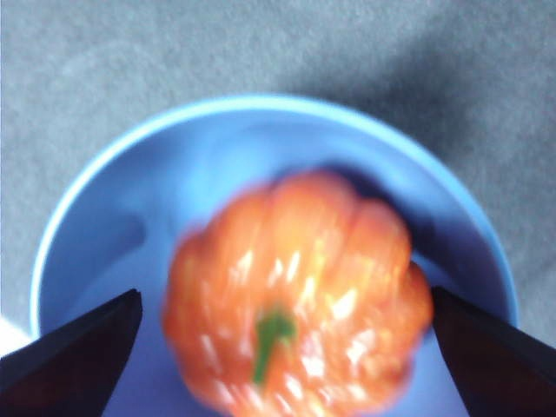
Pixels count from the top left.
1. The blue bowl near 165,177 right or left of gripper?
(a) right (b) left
(b) left
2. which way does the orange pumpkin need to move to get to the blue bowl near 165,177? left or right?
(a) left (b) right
(a) left
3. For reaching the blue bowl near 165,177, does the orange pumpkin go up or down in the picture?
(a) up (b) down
(a) up
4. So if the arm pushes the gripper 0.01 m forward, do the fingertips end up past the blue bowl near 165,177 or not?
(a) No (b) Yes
(a) No
